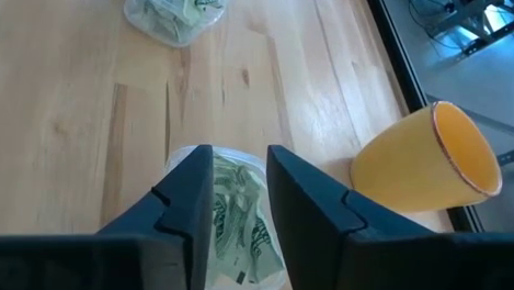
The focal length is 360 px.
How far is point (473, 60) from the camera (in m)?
3.350
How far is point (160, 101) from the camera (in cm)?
29.1
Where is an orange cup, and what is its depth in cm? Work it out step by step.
Pixel: (426, 169)
Edges: (401, 121), (441, 207)
Apparent size = √((441 − 401)² + (207 − 121)²) = 95 px
Real size ≈ 7.9 cm
Depth = focal length × real size / apparent size = 360 × 7.9 / 95 = 29.9 cm
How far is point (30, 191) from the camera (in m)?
0.212
